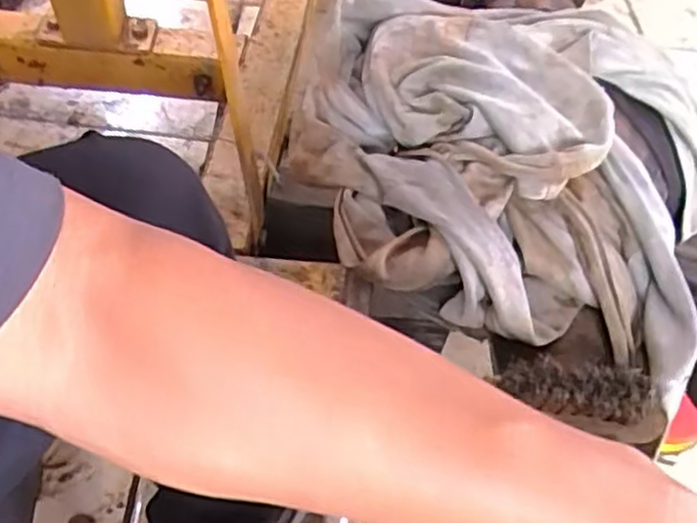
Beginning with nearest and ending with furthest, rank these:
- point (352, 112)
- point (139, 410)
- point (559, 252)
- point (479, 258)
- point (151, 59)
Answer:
1. point (139, 410)
2. point (479, 258)
3. point (559, 252)
4. point (352, 112)
5. point (151, 59)

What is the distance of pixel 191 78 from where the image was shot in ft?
3.017

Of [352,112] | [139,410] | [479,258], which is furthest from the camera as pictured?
[352,112]

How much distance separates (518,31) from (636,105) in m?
0.104

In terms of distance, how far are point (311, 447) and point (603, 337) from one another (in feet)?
1.059

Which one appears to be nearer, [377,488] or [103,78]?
[377,488]

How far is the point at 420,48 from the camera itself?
56.0 centimetres

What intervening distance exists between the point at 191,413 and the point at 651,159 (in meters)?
0.439

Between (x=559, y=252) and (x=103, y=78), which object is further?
(x=103, y=78)

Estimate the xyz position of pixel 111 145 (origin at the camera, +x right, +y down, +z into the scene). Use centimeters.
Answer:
(-14.2, -7.0, 42.0)

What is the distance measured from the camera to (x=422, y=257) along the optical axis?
1.533 ft

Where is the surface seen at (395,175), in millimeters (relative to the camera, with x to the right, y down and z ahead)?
(34, -61, 507)

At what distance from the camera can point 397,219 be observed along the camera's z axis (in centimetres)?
50.0

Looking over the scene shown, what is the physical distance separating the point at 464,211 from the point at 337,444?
262 mm

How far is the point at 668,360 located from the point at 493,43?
10.24 inches

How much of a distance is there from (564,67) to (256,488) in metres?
0.388

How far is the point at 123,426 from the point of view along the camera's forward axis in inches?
9.65

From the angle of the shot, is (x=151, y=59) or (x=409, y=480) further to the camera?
(x=151, y=59)

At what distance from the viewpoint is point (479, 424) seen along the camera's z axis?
0.247 metres

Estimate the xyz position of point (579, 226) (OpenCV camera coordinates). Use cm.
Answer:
(15.7, -2.4, 49.3)

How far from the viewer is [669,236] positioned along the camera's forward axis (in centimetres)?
54.9

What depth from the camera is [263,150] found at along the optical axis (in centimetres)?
82.9

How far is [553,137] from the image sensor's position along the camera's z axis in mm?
483
